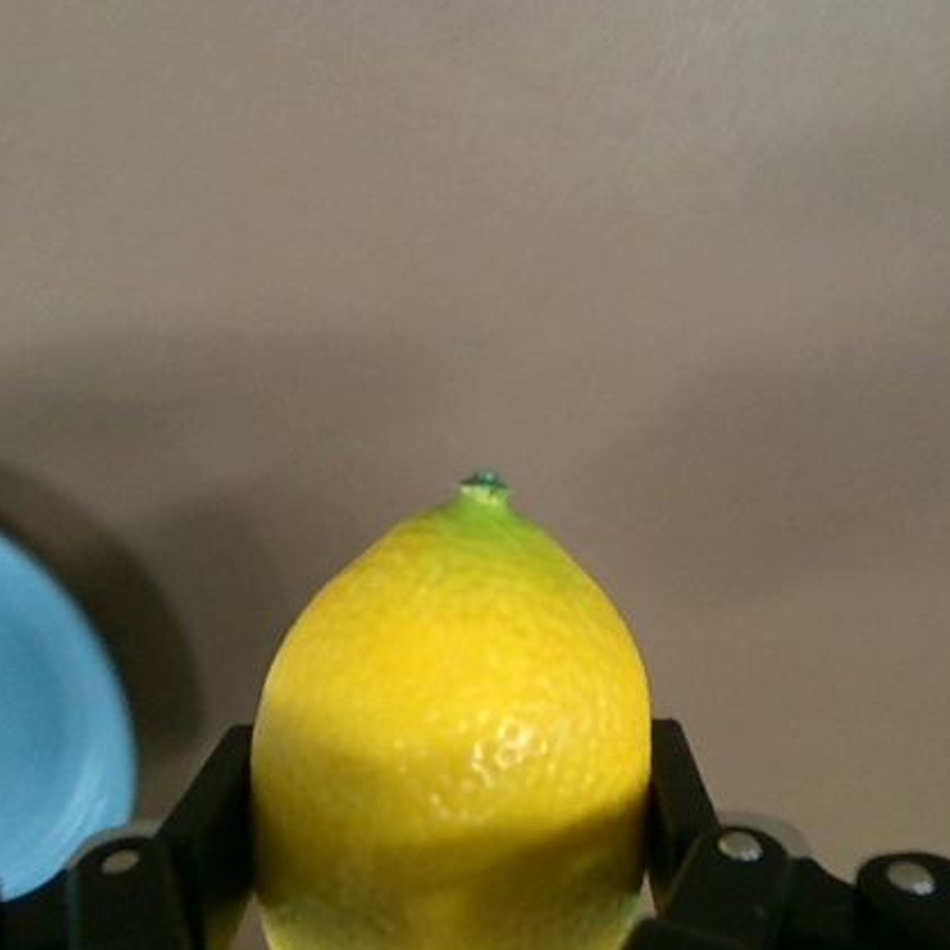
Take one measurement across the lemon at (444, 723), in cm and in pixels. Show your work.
Real size ≈ 6.2 cm
Endpoints: (256, 723), (648, 723)
Size in pixels = 648 − 256 = 392 px
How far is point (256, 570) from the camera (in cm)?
28.4
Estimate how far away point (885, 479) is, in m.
0.29
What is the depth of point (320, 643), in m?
0.14
